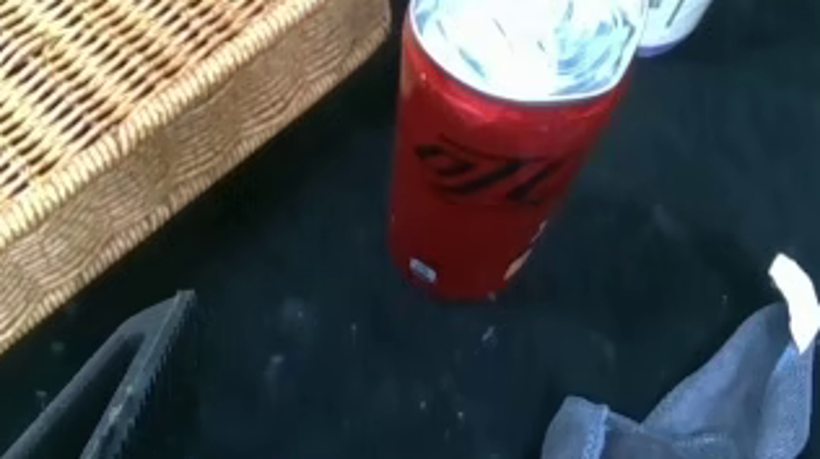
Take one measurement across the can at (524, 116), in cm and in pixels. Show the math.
Actual span ≈ 5.0 cm
Edges: (400, 78), (595, 139)
Span in the image = √((595 − 400)² + (139 − 78)²) = 204 px
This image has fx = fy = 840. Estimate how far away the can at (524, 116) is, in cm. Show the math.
Distance = focal length × actual span / span in the image = 840 × 5.0 / 204 = 20.6 cm
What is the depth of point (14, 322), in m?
0.289
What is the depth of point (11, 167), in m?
0.310
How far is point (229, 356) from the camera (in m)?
0.308
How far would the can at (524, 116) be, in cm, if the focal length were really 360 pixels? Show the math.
Distance = focal length × actual span / span in the image = 360 × 5.0 / 204 = 8.8 cm
